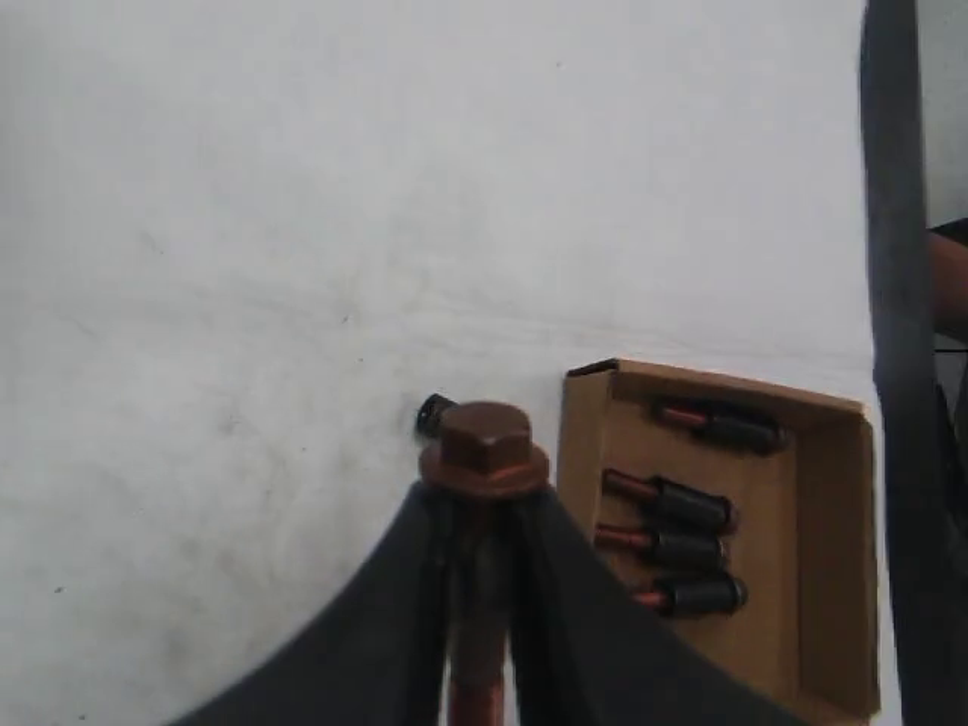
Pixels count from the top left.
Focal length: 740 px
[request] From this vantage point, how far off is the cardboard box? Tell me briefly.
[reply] 37.6 cm or so.
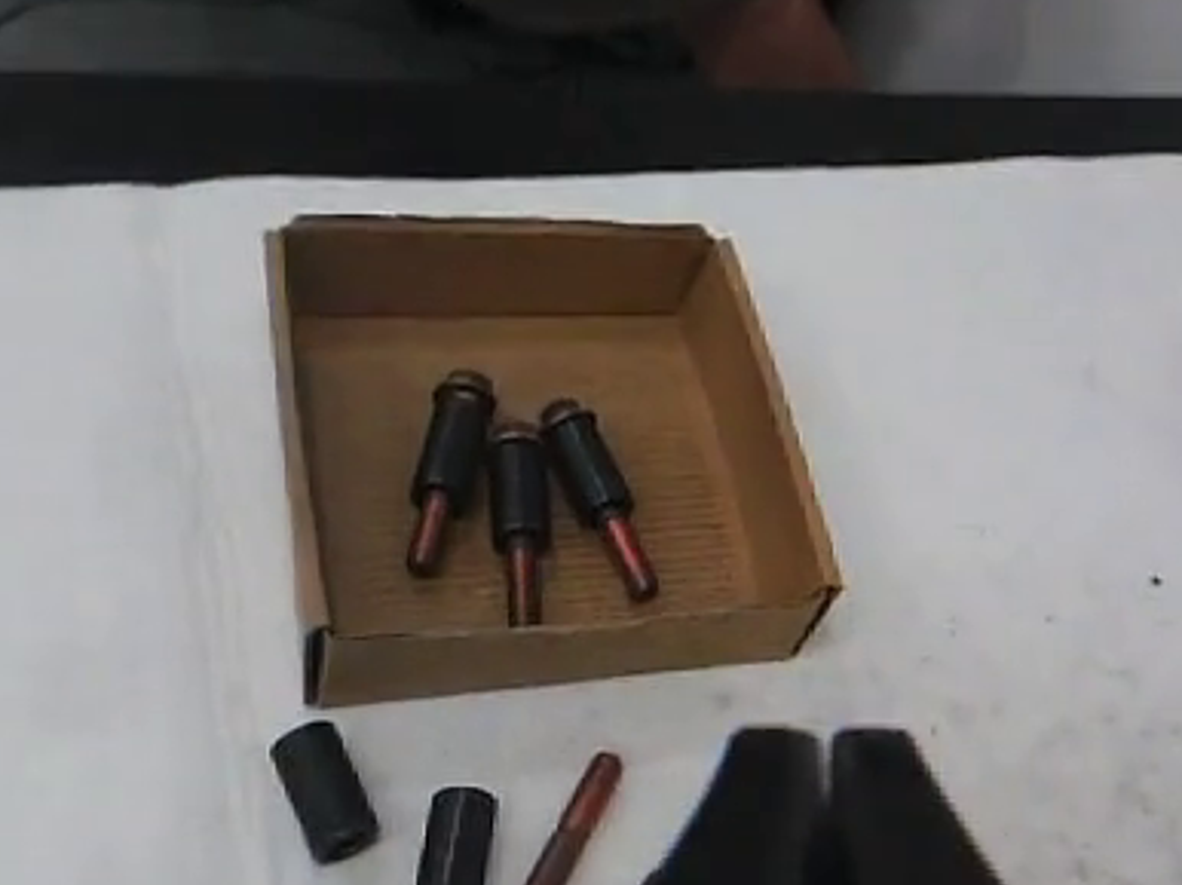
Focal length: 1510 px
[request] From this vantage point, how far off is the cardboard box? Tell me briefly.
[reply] 55.7 cm or so.
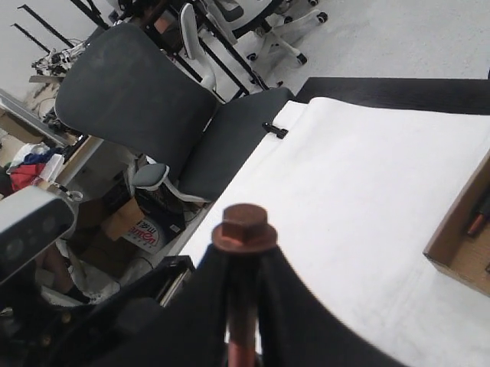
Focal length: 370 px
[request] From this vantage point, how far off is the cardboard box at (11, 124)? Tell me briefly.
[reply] 173.3 cm or so.
